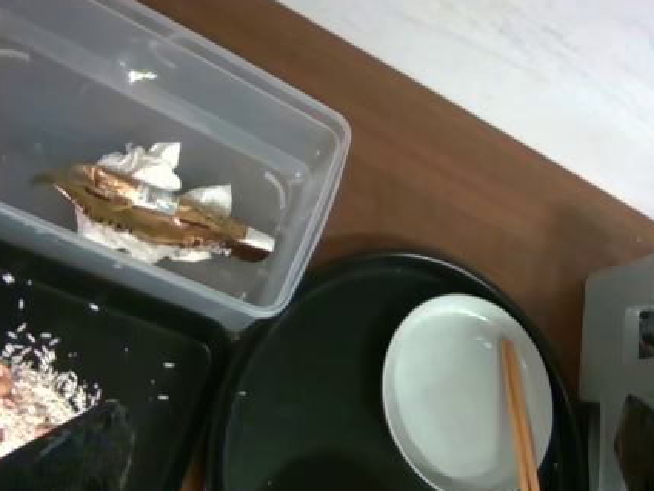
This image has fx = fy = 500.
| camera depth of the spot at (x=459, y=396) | 18.5 in |
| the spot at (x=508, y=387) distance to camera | 18.9 in |
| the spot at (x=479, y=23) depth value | 20.7 in |
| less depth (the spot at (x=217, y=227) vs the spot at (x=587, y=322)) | the spot at (x=217, y=227) |
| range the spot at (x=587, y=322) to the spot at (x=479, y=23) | 14.3 in |
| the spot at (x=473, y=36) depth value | 21.2 in |
